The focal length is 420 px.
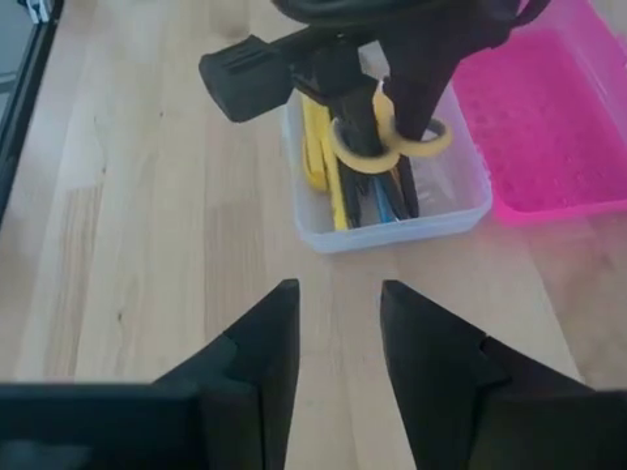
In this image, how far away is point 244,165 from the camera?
36.5 centimetres

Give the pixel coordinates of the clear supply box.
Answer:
(388,210)

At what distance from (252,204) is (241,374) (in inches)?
11.34

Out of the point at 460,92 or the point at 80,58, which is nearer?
the point at 460,92

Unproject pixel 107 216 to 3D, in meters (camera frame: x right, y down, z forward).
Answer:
(-0.174, -0.016, 0.354)

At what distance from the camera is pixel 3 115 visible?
0.418m

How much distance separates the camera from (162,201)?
35.5cm

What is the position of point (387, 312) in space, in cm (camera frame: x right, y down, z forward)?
(1.7, 1.8, 10.2)

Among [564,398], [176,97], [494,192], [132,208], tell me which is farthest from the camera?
[176,97]

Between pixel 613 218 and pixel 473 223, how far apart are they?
4.01 inches

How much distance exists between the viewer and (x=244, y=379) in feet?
0.198

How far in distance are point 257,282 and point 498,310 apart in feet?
0.542

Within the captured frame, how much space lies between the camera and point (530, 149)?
339mm

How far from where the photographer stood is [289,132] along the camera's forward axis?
36.0 centimetres

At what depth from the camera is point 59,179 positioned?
380 mm

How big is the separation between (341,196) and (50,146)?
294 millimetres

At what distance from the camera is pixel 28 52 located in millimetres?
468

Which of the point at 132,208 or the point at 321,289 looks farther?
the point at 132,208
